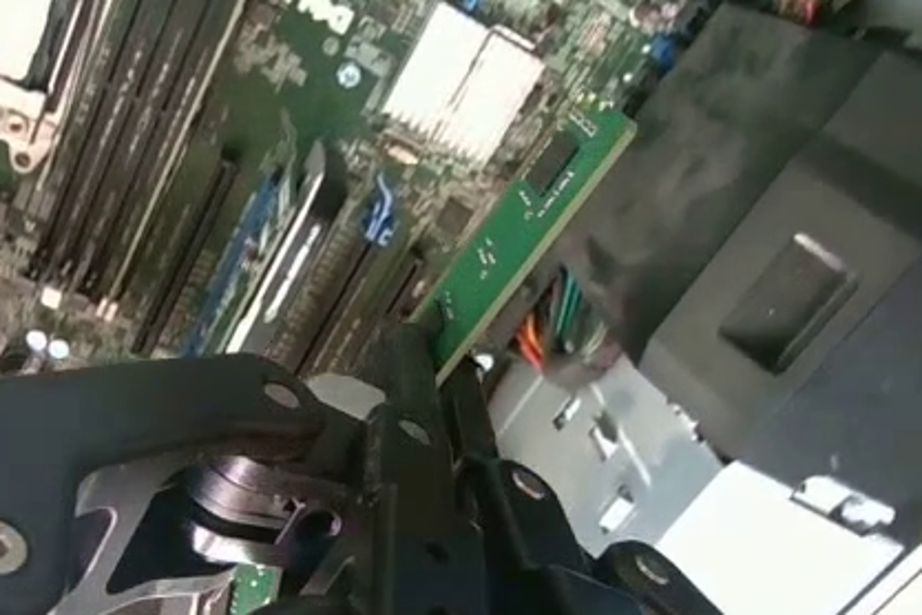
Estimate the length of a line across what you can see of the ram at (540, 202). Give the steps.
Real size ≈ 4.9 cm
Edge pixels: (434, 338), (611, 112)
Size in the image = √((611 − 434)² + (338 − 112)²) = 287 px
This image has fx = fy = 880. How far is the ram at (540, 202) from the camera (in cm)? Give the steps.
Depth = focal length × real size / size in the image = 880 × 4.9 / 287 = 15.0 cm
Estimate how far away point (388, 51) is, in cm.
31.1
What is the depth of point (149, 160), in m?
0.324
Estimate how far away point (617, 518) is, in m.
0.268
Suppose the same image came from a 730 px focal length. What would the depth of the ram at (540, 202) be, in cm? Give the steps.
Depth = focal length × real size / size in the image = 730 × 4.9 / 287 = 12.5 cm
